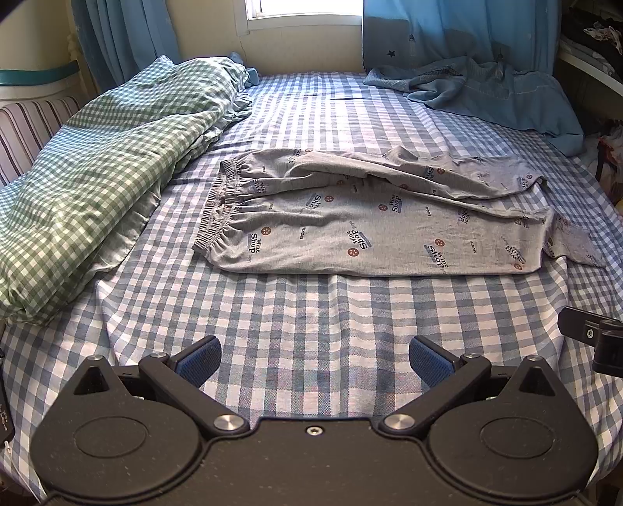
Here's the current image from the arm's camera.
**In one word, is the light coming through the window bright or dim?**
Bright

**Quick sanity check: the green checked duvet seen at (89, 187) more than 100 cm out from the camera? True or false?**
False.

**Please determine how far apart the blue cloth seen at (487, 90) and point (308, 51) are. I need it in centimeters. Reply in plain English.**
The distance is about 77.3 cm.

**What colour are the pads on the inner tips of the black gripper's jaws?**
Dark blue

**Is the gap between the camera and the checked sheet seen at (312, 311) smaller than 80 cm? True or false?**
True.

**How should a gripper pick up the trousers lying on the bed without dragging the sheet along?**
Pinch a raised fold of the trouser fabric gently and lift it straight up before moving sideways.

**Compute the norm of the vector from the checked sheet seen at (312, 311) to the green checked duvet seen at (89, 187). I need it in centimeters. Reply in plain English.**
It comes to 49.2 cm.

